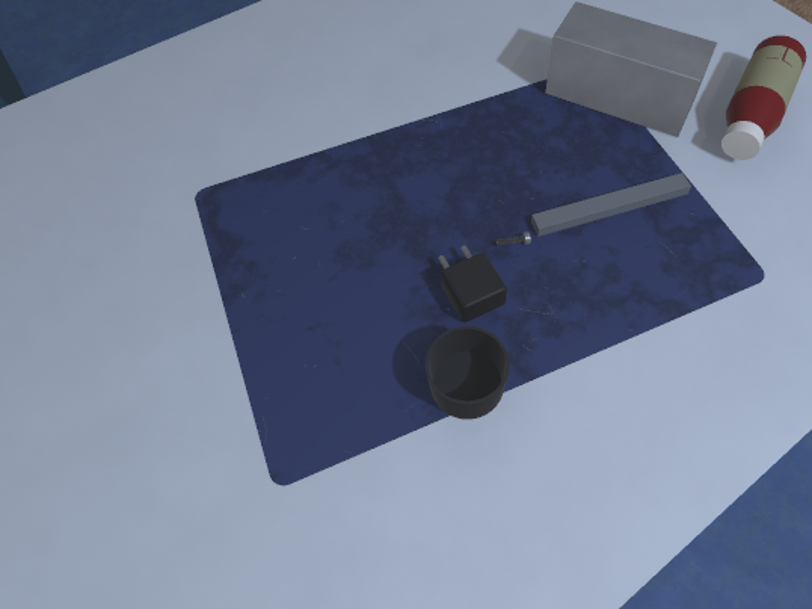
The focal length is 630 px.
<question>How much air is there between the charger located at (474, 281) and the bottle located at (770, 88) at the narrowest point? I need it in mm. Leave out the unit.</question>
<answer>228</answer>
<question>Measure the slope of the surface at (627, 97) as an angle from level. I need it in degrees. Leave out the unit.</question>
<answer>90</answer>
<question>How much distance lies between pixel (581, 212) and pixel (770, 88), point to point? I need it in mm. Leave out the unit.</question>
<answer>192</answer>
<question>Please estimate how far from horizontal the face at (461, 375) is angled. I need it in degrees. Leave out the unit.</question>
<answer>0</answer>
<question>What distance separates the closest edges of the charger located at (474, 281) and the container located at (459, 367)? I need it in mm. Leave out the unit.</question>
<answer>19</answer>
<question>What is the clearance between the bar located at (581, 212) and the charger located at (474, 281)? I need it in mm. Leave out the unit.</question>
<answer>53</answer>
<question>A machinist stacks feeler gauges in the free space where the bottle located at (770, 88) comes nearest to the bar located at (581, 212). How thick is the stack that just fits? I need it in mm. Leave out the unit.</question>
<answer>43</answer>
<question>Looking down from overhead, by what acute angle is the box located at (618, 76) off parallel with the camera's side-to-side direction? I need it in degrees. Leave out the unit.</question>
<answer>29</answer>
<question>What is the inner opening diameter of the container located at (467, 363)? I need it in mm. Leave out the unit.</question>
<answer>50</answer>
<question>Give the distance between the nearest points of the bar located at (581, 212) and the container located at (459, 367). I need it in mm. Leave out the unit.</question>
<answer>109</answer>
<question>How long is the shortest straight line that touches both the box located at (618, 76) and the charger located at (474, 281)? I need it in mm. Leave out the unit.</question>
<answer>193</answer>
